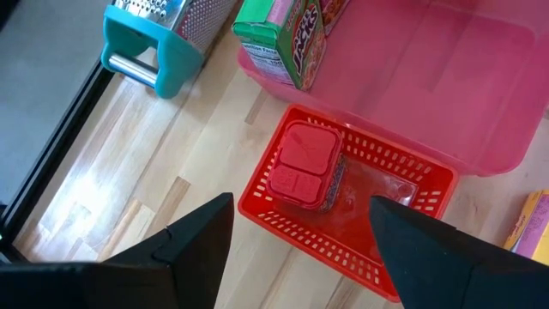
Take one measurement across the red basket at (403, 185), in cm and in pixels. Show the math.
Actual span: about 11.1 cm
Edge pixels: (315, 257), (377, 137)
Span in pixels = sqrt((377 - 315)^2 + (257 - 137)^2) = 135 px
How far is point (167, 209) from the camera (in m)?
0.334
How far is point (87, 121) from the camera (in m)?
0.401
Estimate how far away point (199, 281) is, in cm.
7.3
